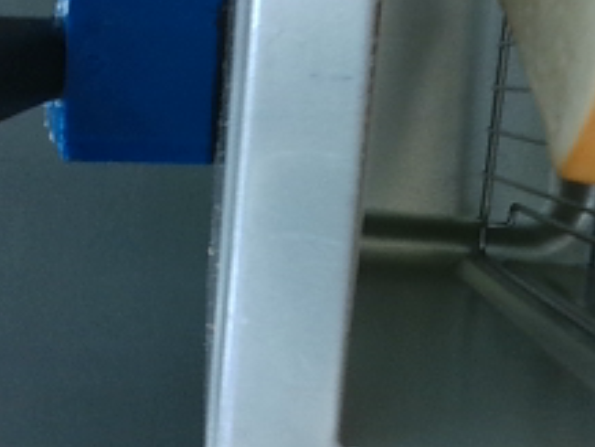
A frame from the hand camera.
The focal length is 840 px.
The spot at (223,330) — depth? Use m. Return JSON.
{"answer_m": 0.163}
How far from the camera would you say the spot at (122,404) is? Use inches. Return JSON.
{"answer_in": 24.4}
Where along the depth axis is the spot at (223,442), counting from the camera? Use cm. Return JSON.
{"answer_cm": 16.3}
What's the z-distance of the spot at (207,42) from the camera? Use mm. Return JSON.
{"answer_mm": 222}
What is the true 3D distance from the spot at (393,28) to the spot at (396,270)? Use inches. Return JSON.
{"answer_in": 4.3}
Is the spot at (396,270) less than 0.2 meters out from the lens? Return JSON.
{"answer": false}
